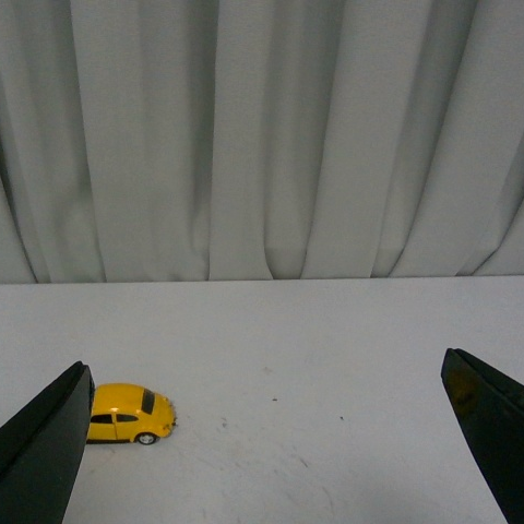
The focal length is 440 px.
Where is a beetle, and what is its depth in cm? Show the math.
Pixel: (126, 413)
Edge pixels: (131, 442), (132, 384)
Apparent size = √((132 - 131)² + (442 - 384)²) = 58 px
Actual size ≈ 4.8 cm
Distance from the camera = focal length × actual size / apparent size = 440 × 4.8 / 58 = 36.4 cm
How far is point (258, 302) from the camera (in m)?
0.569
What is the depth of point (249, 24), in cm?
36.9
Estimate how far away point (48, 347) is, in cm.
49.9
